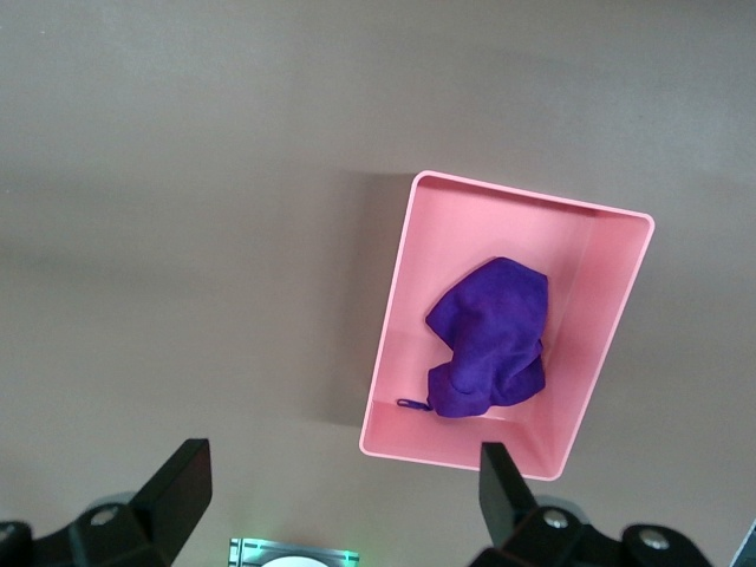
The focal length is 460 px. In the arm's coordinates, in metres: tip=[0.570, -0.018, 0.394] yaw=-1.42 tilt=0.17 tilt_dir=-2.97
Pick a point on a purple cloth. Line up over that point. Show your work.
Purple cloth: at (489, 318)
Spot straight below the gripper: (366, 241)
Offset right in the picture ≈ 0.143 m
Offset up in the picture ≈ -0.086 m
Picture right, in the arm's axes = (cos(yaw), sin(yaw)) = (cos(-1.42), sin(-1.42)) = (0.150, -0.989)
Picture up, in the arm's axes = (-sin(yaw), cos(yaw)) = (0.989, 0.150)
Move = offset right × picture right + offset up × picture up = 0.143 × (0.150, -0.989) + (-0.086) × (0.989, 0.150) = (-0.064, -0.154) m
Goal = tip + move = (0.570, -0.018) + (-0.064, -0.154) = (0.506, -0.172) m
Length of the move = √((-0.064)² + (-0.154)²) = 0.167 m
Already lined up (within 0.02 m)? 0.167 ≥ 0.02, so no
